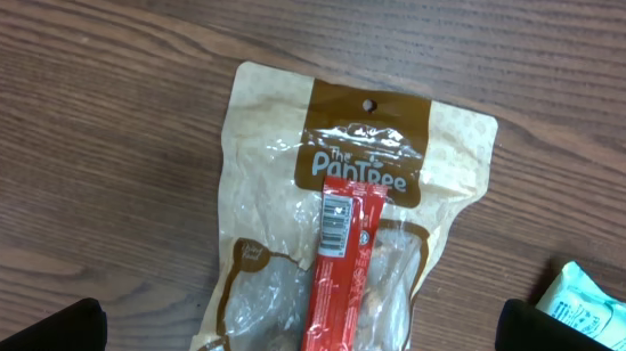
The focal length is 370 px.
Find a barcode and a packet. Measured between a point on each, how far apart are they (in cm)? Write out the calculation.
Barcode: pixel (338, 204), depth ≈ 19.6 cm
Packet: pixel (310, 130), depth ≈ 20.3 cm
Gap across the image ≈ 4.3 cm
Depth gap = 20.3 − 19.6 = 0.7 cm
Distance = √(gap across the image² + depth gap²) = √(4.3² + 0.7²) = 4.4 cm
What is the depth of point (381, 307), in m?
0.22
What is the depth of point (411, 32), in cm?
20.8
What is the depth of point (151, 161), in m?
0.22
